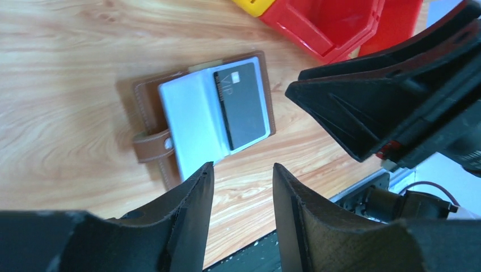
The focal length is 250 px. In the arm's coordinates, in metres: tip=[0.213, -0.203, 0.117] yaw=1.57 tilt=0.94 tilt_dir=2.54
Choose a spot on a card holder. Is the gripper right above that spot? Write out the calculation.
Card holder: at (154, 147)
Spot straight below the gripper: (183, 144)
Error right in the picture ≈ -0.024 m
Error up in the picture ≈ 0.001 m
Picture right, in the arm's axes = (cos(yaw), sin(yaw)) = (cos(1.57), sin(1.57)) = (0.001, 1.000)
Picture up, in the arm's axes = (-sin(yaw), cos(yaw)) = (-1.000, 0.001)
Move = error right × picture right + error up × picture up = -0.024 × (0.001, 1.000) + 0.001 × (-1.000, 0.001) = (-0.001, -0.024) m
Goal = tip + move = (0.213, -0.203) + (-0.001, -0.024) = (0.212, -0.227) m
Length of the move = √((-0.001)² + (-0.024)²) = 0.024 m
Lined up (within 0.02 m)? 0.024 ≥ 0.02, so no
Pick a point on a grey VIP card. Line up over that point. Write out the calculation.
Grey VIP card: at (236, 79)
Spot straight below the gripper: (183, 144)
Error right in the picture ≈ 0.066 m
Error up in the picture ≈ 0.061 m
Picture right, in the arm's axes = (cos(yaw), sin(yaw)) = (cos(1.57), sin(1.57)) = (0.001, 1.000)
Picture up, in the arm's axes = (-sin(yaw), cos(yaw)) = (-1.000, 0.001)
Move = error right × picture right + error up × picture up = 0.066 × (0.001, 1.000) + 0.061 × (-1.000, 0.001) = (-0.061, 0.066) m
Goal = tip + move = (0.213, -0.203) + (-0.061, 0.066) = (0.152, -0.137) m
Length of the move = √((-0.061)² + 0.066²) = 0.090 m
Lined up already (within 0.02 m)? 0.090 ≥ 0.02, so no
